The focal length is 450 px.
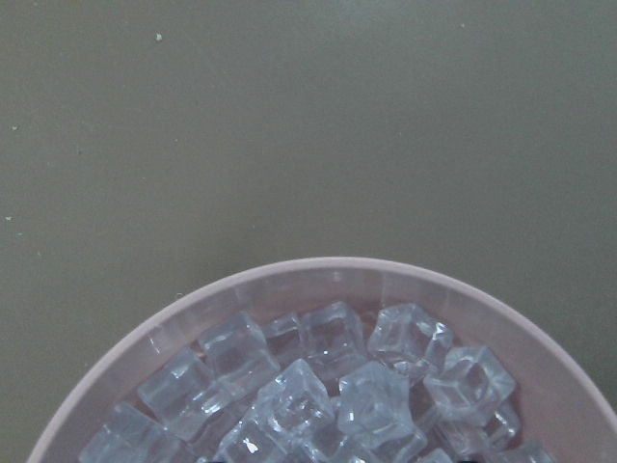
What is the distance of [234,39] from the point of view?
25.6 centimetres

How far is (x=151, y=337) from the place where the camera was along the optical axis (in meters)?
0.14

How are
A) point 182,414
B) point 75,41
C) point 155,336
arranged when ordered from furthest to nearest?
point 75,41 > point 182,414 > point 155,336

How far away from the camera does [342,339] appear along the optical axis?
181mm

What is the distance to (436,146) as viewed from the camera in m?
0.25

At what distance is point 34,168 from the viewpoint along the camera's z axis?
0.24 meters

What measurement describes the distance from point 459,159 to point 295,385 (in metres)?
0.16

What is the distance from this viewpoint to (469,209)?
24.9 cm

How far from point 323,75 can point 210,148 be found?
0.08 m

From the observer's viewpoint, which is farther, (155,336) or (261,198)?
(261,198)

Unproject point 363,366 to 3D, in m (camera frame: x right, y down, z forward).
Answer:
(0.022, 0.052, 0.177)

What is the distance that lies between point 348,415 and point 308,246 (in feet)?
0.30

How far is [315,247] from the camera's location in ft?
0.79

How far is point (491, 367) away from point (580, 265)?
0.12 metres

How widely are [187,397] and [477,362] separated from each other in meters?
0.11

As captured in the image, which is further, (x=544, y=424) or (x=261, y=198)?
(x=261, y=198)

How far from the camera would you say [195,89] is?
0.25m

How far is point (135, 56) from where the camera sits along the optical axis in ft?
0.82

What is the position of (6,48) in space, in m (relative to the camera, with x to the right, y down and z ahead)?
(-0.168, -0.103, 0.248)

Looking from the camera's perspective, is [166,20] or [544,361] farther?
[166,20]

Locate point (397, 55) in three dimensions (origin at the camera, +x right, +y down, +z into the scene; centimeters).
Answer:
(5.1, -10.4, 26.0)

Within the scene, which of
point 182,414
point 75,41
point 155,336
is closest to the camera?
point 155,336
